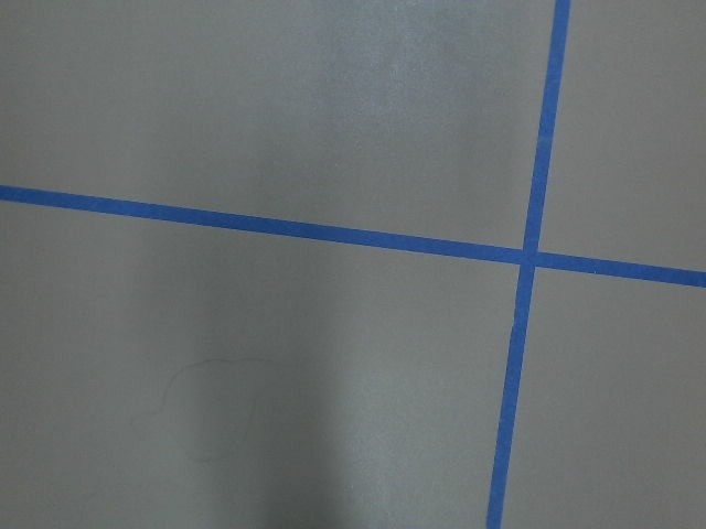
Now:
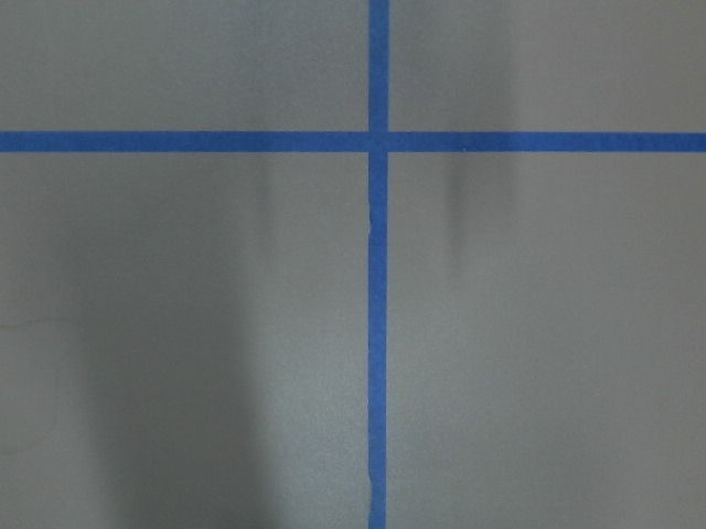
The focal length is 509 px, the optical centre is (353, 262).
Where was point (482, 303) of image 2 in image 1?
[597, 395]
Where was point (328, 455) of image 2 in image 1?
[454, 504]
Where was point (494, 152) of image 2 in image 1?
[619, 276]
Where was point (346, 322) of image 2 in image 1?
[485, 395]
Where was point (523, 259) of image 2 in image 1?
[634, 364]
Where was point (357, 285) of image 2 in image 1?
[498, 367]
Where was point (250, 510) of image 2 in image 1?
out of view
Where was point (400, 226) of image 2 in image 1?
[538, 324]
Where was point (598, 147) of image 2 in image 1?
[703, 282]
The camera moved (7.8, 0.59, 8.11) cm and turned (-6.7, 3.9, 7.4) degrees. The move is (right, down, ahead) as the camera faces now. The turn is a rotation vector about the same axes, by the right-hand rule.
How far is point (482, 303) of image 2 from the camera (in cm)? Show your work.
In image 1: (597, 395)
Lens distortion: small
Without the rotation = (597, 395) rotated by (6.7, -3.9, -7.4) degrees = (562, 302)
Parallax in x = 562 - 482 = 80 px
Pixels from centre = 562 - 353 = 209 px
Depth = (focal length · move right - pixels from centre · move ahead) / parallax = (509 · 7.8 - 209 · 8.11) / 80 = (3970.2 - 1694.99) / 80 = 2275.21 / 80 = 28.4 cm
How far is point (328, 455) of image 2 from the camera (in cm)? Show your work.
In image 1: (454, 504)
Lens distortion: small
Without the rotation = (454, 504) rotated by (6.7, -3.9, -7.4) degrees = (440, 420)
Parallax in x = 440 - 328 = 112 px
Pixels from centre = 440 - 353 = 87 px
Depth = (focal length · move right - pixels from centre · move ahead) / parallax = (509 · 7.8 - 87 · 8.11) / 112 = (3970.2 - 705.57) / 112 = 3264.63 / 112 = 29.1 cm
